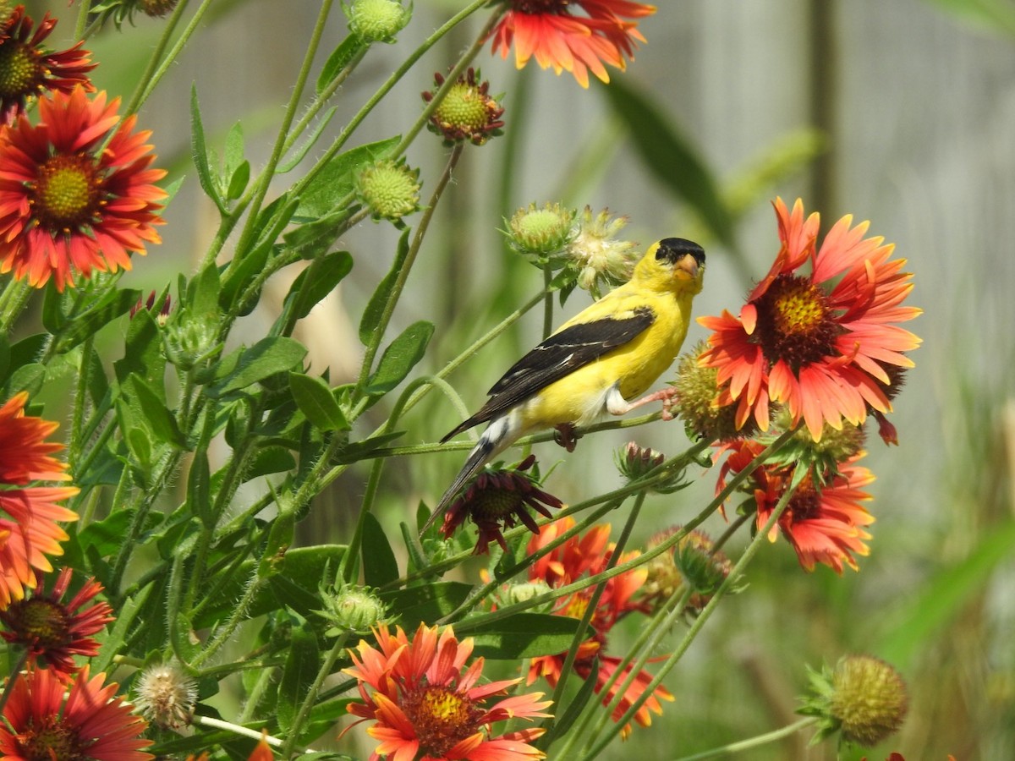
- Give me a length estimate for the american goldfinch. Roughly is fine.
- Roughly 0.13 m.
